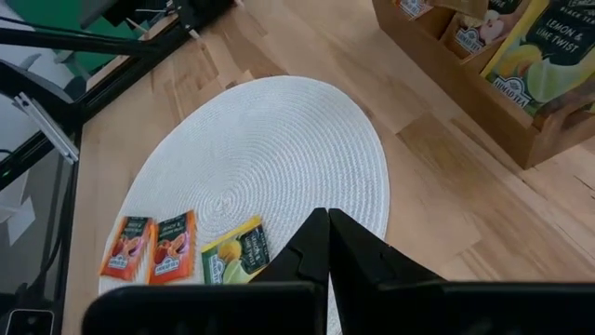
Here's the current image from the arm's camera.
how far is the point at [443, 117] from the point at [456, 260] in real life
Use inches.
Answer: 4.9 in
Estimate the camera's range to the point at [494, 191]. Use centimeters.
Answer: 22.2 cm
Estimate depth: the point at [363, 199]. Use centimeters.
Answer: 26.3 cm
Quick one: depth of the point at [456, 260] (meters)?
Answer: 0.211 m
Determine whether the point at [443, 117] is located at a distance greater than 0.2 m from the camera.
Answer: Yes
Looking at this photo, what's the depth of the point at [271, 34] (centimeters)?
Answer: 46.6 cm
